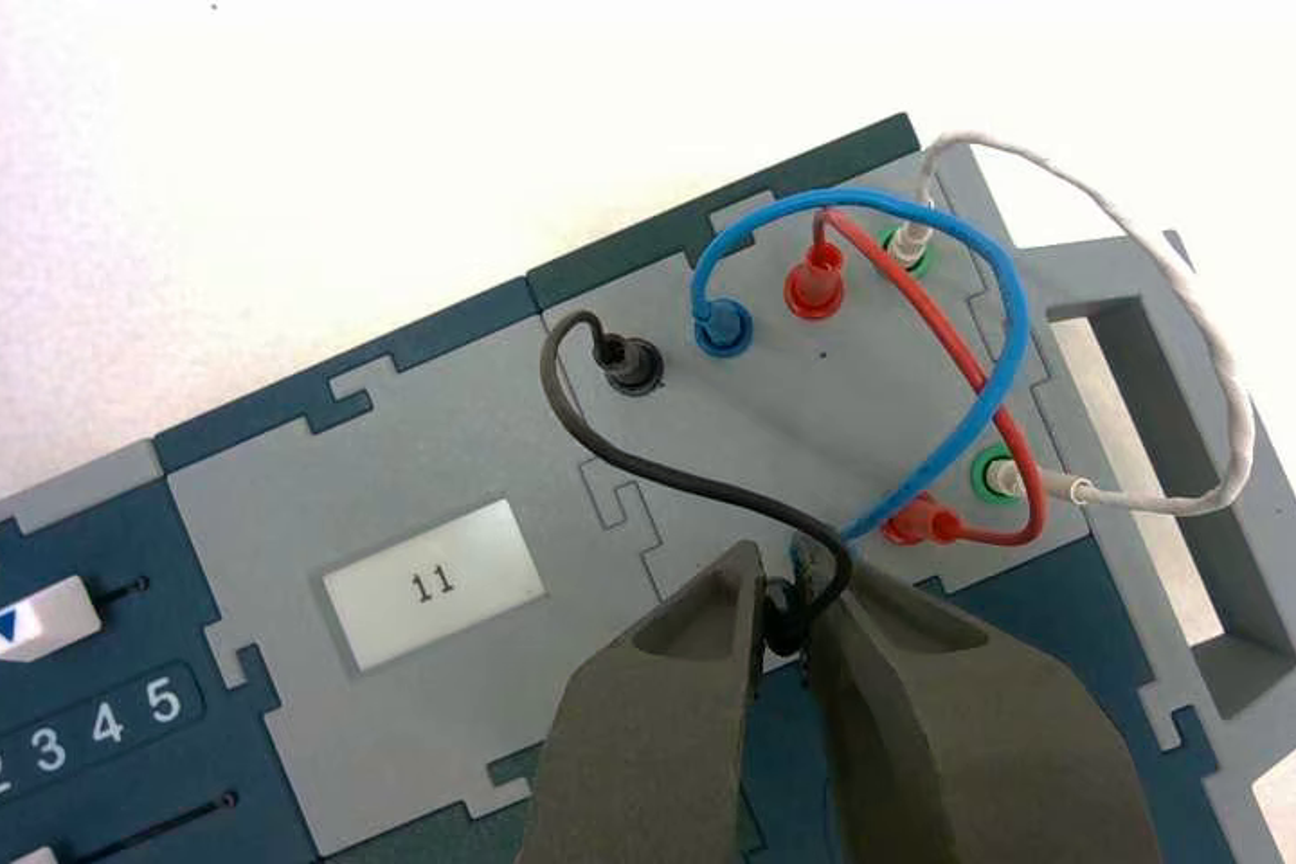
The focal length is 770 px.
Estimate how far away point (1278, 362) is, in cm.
25.3
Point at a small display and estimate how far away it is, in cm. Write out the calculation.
Position in the image: (432, 578)
Endpoints: (338, 625), (525, 545)
Size in the image = sqrt((525 - 338)^2 + (625 - 545)^2) = 203 px
Real size ≈ 5.0 cm
Distance = focal length * real size / size in the image = 770 * 5.0 / 203 = 19.0 cm
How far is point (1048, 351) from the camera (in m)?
0.183
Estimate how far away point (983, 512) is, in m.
0.181
